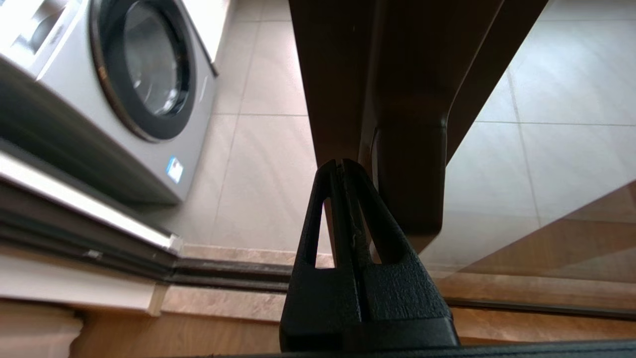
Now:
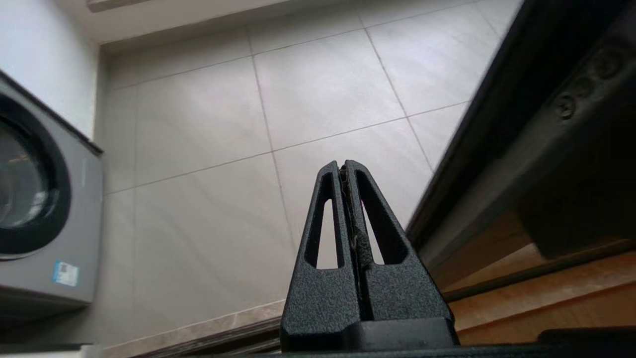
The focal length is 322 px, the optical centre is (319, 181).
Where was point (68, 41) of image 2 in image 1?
out of view
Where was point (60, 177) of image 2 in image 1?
[192, 82]
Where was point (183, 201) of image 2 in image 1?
[278, 139]
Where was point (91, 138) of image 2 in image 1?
[213, 60]
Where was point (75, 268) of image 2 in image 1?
[181, 168]
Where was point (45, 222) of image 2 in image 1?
[174, 118]
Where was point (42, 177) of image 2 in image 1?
[178, 78]
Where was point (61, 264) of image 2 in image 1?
[174, 160]
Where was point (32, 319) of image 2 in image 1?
[137, 199]
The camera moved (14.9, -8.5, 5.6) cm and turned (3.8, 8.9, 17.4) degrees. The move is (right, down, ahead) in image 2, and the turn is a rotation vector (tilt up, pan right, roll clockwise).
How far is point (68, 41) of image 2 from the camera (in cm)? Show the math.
In image 1: out of view, so can't triangulate
Depth ≈ 169.7 cm
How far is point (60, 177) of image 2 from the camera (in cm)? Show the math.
In image 1: (192, 82)
Lens distortion: small
Without the rotation = (192, 82) rotated by (-3.8, -8.9, -17.4) degrees = (110, 150)
Parallax in x = 110 − 60 = 50 px
Pixels from centre = 110 − 319 = -209 px
Depth = (focal length × move right − pixels from centre × move ahead) ÷ parallax = (322 × 14.9 − (-209) × 5.6) ÷ 50 = (4797.8 − (-1170.4)) ÷ 50 = 5968.2 ÷ 50 = 119.4 cm
